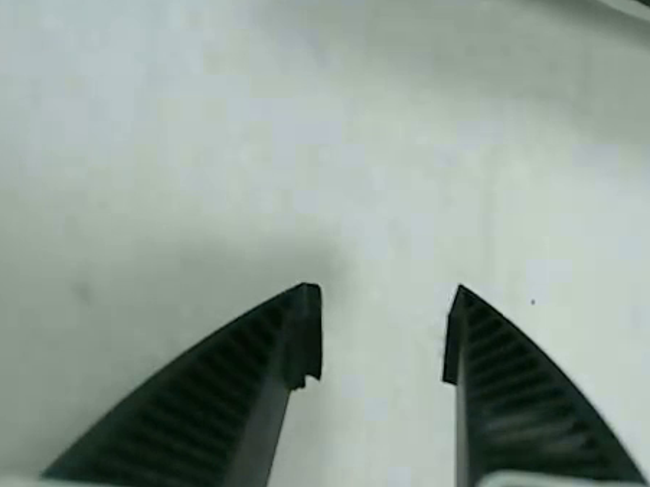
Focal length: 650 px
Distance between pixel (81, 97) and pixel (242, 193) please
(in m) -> 0.042m.
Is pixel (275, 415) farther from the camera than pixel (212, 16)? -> Nope.
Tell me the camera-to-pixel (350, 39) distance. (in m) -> 0.162m.
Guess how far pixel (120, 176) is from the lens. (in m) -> 0.147m.
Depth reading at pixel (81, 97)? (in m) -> 0.148m.
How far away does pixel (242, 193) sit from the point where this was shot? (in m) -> 0.152m.
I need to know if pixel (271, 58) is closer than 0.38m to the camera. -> Yep.
